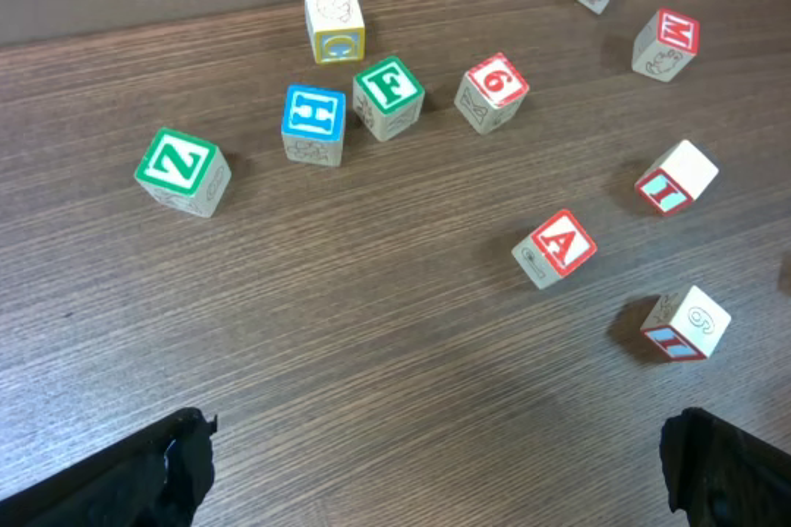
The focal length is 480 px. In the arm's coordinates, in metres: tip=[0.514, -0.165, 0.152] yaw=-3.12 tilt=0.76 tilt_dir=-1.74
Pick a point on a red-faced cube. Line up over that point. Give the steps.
Red-faced cube: at (492, 88)
Going straight down, the gripper lands at: (390, 416)
Error right in the picture ≈ 0.049 m
Error up in the picture ≈ 0.180 m
Picture right, in the arm's axes = (cos(yaw), sin(yaw)) = (cos(-3.12), sin(-3.12)) = (-1.000, -0.022)
Picture up, in the arm's axes = (-sin(yaw), cos(yaw)) = (0.022, -1.000)
Move = error right × picture right + error up × picture up = 0.049 × (-1.000, -0.022) + 0.180 × (0.022, -1.000) = (-0.045, -0.181) m
New position = tip + move = (0.514, -0.165) + (-0.045, -0.181) = (0.469, -0.346) m
Length of the move = √((-0.045)² + (-0.181)²) = 0.187 m
Lined up to begin with (within 0.02 m)? 0.187 ≥ 0.02, so no
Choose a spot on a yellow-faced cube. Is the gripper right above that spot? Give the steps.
Yellow-faced cube: at (336, 35)
Going straight down, the gripper lands at: (390, 416)
Error right in the picture ≈ -0.042 m
Error up in the picture ≈ 0.206 m
Picture right, in the arm's axes = (cos(yaw), sin(yaw)) = (cos(-3.12), sin(-3.12)) = (-1.000, -0.022)
Picture up, in the arm's axes = (-sin(yaw), cos(yaw)) = (0.022, -1.000)
Move = error right × picture right + error up × picture up = -0.042 × (-1.000, -0.022) + 0.206 × (0.022, -1.000) = (0.047, -0.205) m
New position = tip + move = (0.514, -0.165) + (0.047, -0.205) = (0.561, -0.370) m
Length of the move = √(0.047² + (-0.205)²) = 0.210 m
Lined up (within 0.02 m)? 0.210 ≥ 0.02, so no
